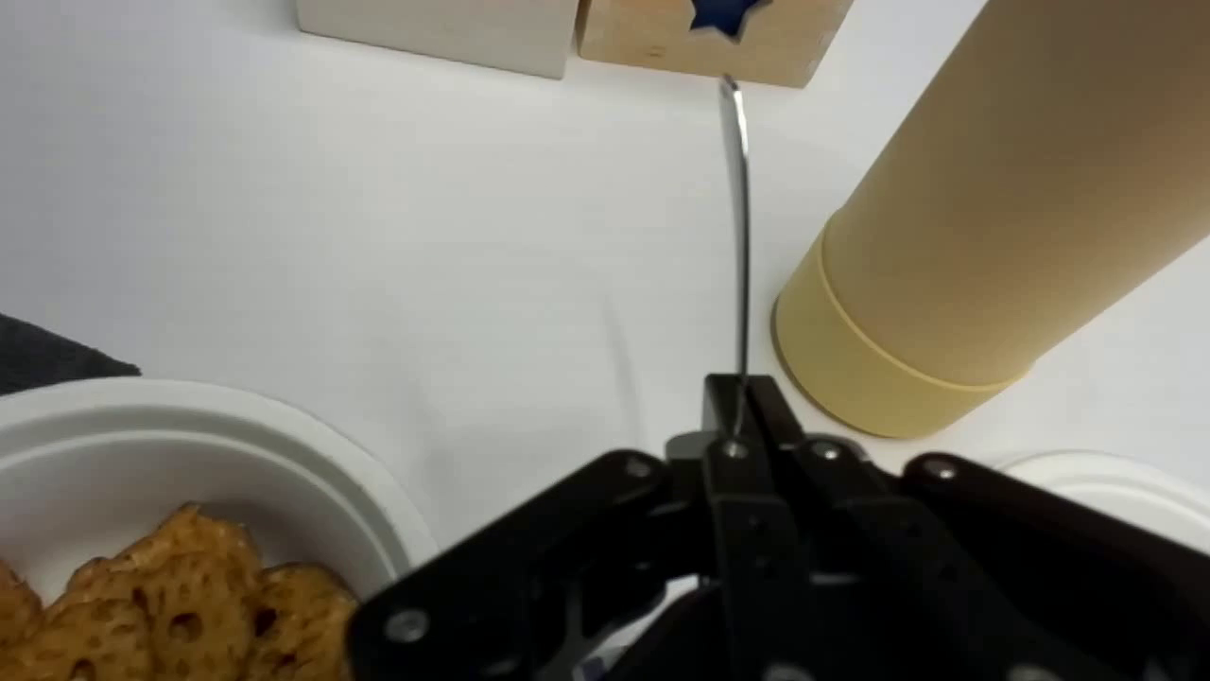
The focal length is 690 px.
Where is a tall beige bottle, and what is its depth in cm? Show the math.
Position in the image: (1011, 226)
Edges: (902, 122), (1131, 291)
Apparent size = √((1131 - 902)² + (291 - 122)²) = 285 px
Physical size ≈ 8.6 cm
Distance = focal length · physical size / apparent size = 690 · 8.6 / 285 = 20.8 cm
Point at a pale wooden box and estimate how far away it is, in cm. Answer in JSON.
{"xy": [648, 38], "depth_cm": 37.9}
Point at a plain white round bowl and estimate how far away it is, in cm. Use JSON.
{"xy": [303, 462], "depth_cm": 16.4}
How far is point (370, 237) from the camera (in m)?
0.288
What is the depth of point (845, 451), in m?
0.128
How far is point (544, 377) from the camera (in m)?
0.272
